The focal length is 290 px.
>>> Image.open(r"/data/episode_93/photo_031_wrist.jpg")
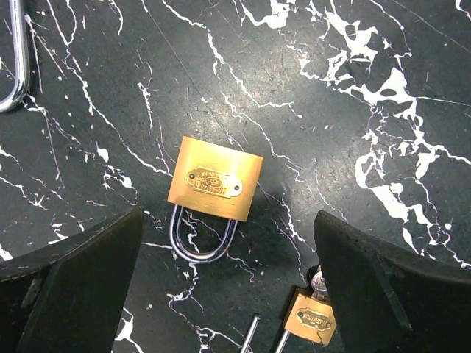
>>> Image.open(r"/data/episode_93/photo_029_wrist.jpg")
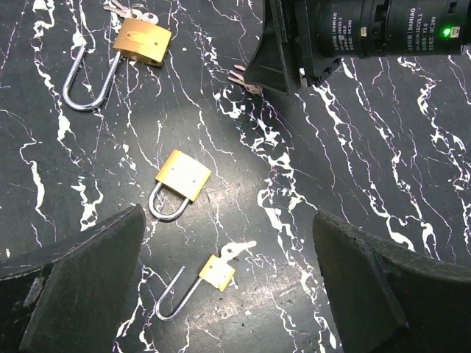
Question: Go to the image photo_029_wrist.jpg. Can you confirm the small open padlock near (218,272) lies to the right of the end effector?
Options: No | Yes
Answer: No

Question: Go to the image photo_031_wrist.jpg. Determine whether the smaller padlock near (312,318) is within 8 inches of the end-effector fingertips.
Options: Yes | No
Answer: Yes

